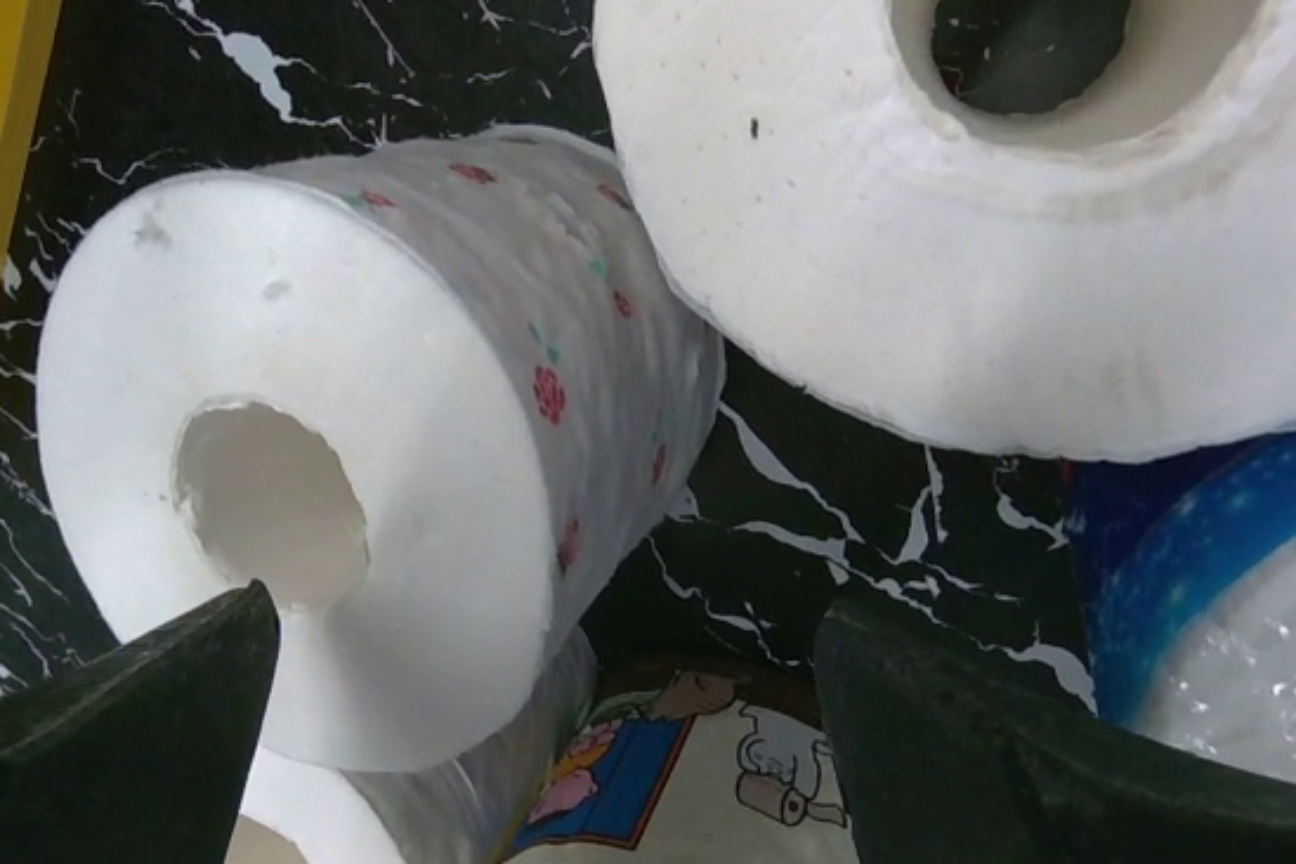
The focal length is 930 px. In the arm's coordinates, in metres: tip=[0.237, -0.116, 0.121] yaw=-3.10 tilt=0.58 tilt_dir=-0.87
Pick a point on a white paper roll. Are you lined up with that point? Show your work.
White paper roll: pixel (404, 395)
Where the gripper would land: (540, 611)
Error right in the picture ~ -0.020 m
Error up in the picture ~ 0.036 m
Picture right, in the arm's axes = (cos(yaw), sin(yaw)) = (cos(-3.10), sin(-3.10)) = (-0.999, -0.042)
Picture up, in the arm's axes = (-sin(yaw), cos(yaw)) = (0.042, -0.999)
Move = error right * picture right + error up * picture up = -0.020 * (-0.999, -0.042) + 0.036 * (0.042, -0.999) = (0.021, -0.035) m
Goal = tip + move = (0.237, -0.116) + (0.021, -0.035) = (0.258, -0.151) m
Distance to move = sqrt(0.021**2 + (-0.035)**2) = 0.041 m
Lined up (within 0.02 m)? 0.041 >= 0.02, so no
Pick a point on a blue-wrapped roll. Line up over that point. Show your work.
Blue-wrapped roll: pixel (1207, 605)
Where the gripper would land: (540, 611)
Error right in the picture ~ 0.087 m
Error up in the picture ~ 0.021 m
Picture right, in the arm's axes = (cos(yaw), sin(yaw)) = (cos(-3.10), sin(-3.10)) = (-0.999, -0.042)
Picture up, in the arm's axes = (-sin(yaw), cos(yaw)) = (0.042, -0.999)
Move = error right * picture right + error up * picture up = 0.087 * (-0.999, -0.042) + 0.021 * (0.042, -0.999) = (-0.086, -0.025) m
Goal = tip + move = (0.237, -0.116) + (-0.086, -0.025) = (0.151, -0.141) m
Distance to move = sqrt((-0.086)**2 + (-0.025)**2) = 0.090 m
Lined up before the move (within 0.02 m)? 0.090 >= 0.02, so no
